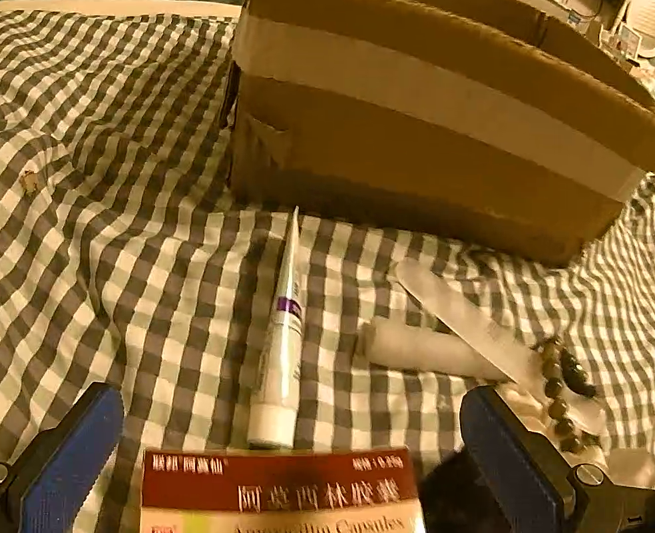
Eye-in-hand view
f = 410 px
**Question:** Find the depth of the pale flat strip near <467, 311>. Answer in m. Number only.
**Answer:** 0.227

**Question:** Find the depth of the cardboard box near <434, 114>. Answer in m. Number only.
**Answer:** 0.190

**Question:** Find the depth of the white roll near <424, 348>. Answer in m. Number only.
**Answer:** 0.207

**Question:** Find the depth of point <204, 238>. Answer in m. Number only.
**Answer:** 0.219

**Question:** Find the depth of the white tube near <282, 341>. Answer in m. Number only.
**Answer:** 0.175

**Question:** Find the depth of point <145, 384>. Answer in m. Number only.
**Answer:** 0.161

